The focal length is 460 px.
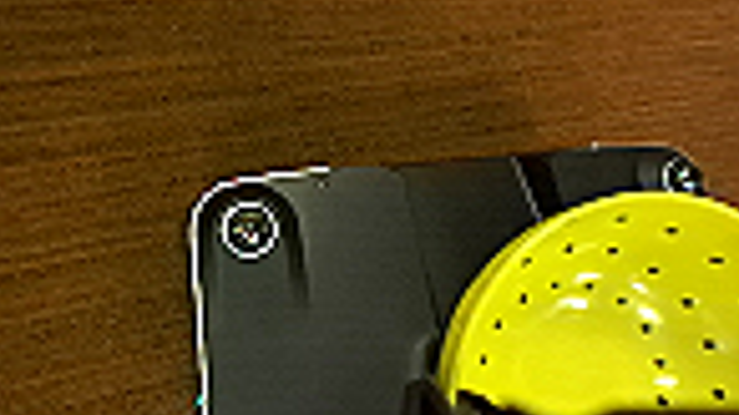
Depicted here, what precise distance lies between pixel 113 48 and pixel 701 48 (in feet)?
3.69

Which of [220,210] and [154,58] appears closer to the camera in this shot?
[220,210]

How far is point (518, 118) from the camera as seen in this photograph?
0.90m

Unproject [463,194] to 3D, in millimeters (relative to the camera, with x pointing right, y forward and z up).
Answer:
(121, 598, 17)

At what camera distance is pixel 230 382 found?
416mm

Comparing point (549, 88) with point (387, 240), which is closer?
point (387, 240)

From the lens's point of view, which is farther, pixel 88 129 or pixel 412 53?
pixel 412 53

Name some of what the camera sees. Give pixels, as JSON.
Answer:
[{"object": "yellow bowl", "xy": [620, 306]}]

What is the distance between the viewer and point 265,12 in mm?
809

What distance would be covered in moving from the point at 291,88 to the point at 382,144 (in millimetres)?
212

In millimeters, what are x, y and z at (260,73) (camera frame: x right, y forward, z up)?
(-190, 796, 235)

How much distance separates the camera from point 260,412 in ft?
1.36

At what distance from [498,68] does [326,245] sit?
57.3 centimetres

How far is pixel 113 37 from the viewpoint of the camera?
0.74 metres

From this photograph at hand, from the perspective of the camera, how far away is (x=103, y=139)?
0.71 m

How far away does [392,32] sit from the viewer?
85.5 centimetres

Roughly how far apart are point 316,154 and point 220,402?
475mm

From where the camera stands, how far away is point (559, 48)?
35.42 inches
